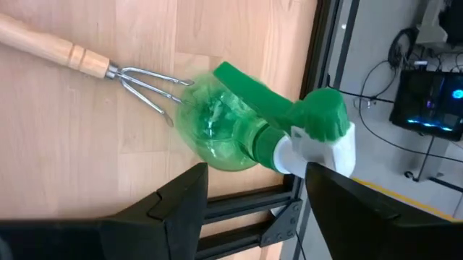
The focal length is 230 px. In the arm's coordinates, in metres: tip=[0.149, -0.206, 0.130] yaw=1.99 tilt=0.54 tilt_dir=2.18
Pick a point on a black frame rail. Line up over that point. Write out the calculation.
Black frame rail: pixel (239, 209)
Going straight down, the gripper lands at: (170, 117)
Gap right in the picture ≈ 0.072 m
Gap up in the picture ≈ -0.120 m
Picture right, in the arm's axes = (cos(yaw), sin(yaw)) = (cos(1.99), sin(1.99)) = (-0.407, 0.913)
Picture up, in the arm's axes = (-sin(yaw), cos(yaw)) = (-0.913, -0.407)
Move = gap right × picture right + gap up × picture up = 0.072 × (-0.407, 0.913) + (-0.120) × (-0.913, -0.407) = (0.080, 0.115) m
Target = tip + move = (0.149, -0.206) + (0.080, 0.115) = (0.229, -0.091) m
Distance to move = √(0.080² + 0.115²) = 0.140 m
Lined up before the move (within 0.02 m)? 0.140 ≥ 0.02, so no
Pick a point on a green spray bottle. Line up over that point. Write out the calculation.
Green spray bottle: pixel (239, 130)
Going straight down, the gripper lands at: (170, 117)
Gap right in the picture ≈ 0.031 m
Gap up in the picture ≈ 0.000 m
Picture right, in the arm's axes = (cos(yaw), sin(yaw)) = (cos(1.99), sin(1.99)) = (-0.407, 0.913)
Picture up, in the arm's axes = (-sin(yaw), cos(yaw)) = (-0.913, -0.407)
Move = gap right × picture right + gap up × picture up = 0.031 × (-0.407, 0.913) + 0.000 × (-0.913, -0.407) = (-0.013, 0.028) m
Target = tip + move = (0.149, -0.206) + (-0.013, 0.028) = (0.136, -0.178) m
Distance to move = √((-0.013)² + 0.028²) = 0.031 m
Lined up before the move (within 0.02 m)? 0.031 ≥ 0.02, so no
